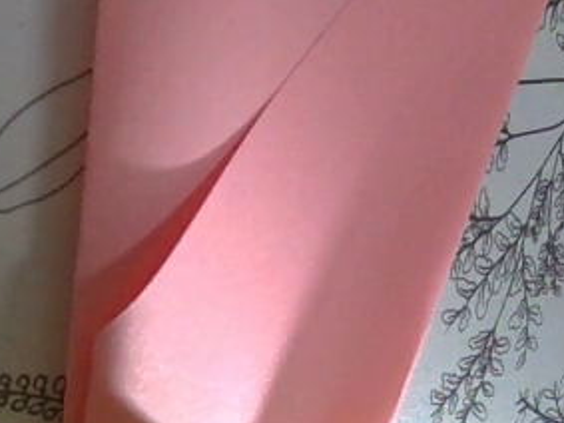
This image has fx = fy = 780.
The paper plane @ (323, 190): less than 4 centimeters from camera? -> No
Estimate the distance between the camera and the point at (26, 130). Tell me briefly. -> The point at (26, 130) sits about 7.1 centimeters away.
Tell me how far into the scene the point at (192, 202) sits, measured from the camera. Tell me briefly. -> It's 8.2 centimeters away.
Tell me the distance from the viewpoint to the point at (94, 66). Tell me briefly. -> It's 7.5 centimeters away.
